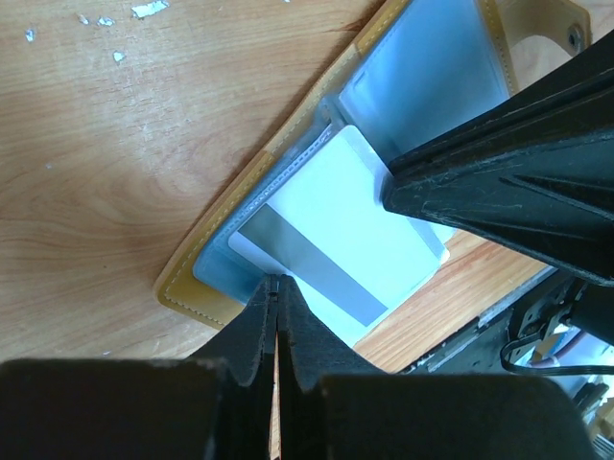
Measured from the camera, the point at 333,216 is 5.6 inches away.
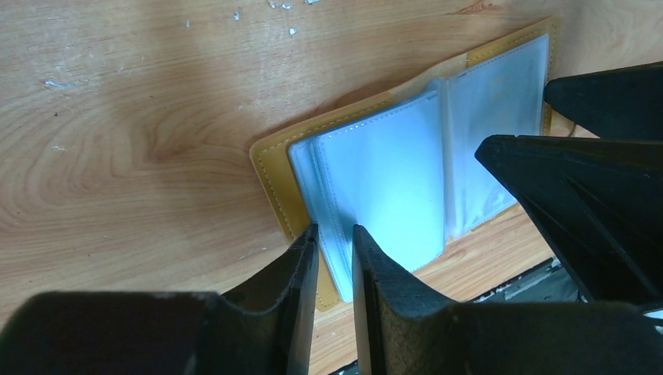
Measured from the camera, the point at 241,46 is 4.2 inches away.
